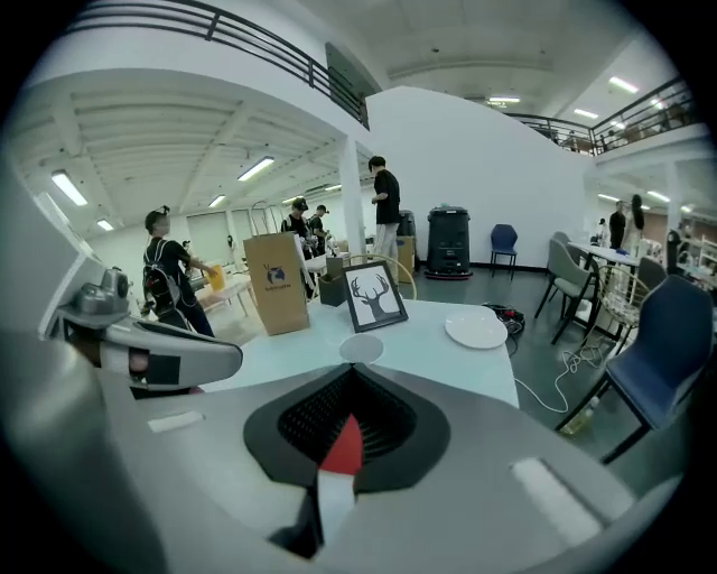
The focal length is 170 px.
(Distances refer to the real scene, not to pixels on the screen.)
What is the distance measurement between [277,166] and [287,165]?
235mm

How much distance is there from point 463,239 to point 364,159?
253.6 cm

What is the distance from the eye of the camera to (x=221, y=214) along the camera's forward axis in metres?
4.232

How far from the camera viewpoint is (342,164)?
2.358 m

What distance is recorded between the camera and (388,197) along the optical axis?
174.1 centimetres

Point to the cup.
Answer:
(361, 349)

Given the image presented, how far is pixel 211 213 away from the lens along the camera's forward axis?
13.030 ft

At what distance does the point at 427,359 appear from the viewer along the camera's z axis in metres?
0.311

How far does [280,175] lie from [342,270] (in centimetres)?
432.1

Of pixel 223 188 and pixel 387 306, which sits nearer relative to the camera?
pixel 387 306

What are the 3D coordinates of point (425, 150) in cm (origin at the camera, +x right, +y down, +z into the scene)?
(115.9, -224.5, 234.1)

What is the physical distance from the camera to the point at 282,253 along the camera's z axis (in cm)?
39.2

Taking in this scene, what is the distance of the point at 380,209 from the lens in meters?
1.837

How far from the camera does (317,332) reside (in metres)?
0.451

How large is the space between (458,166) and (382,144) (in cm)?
143.1

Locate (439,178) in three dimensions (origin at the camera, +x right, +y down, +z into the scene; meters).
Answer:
(1.382, -1.736, 2.410)

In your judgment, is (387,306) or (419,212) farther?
(419,212)

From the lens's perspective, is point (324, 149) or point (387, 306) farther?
point (324, 149)
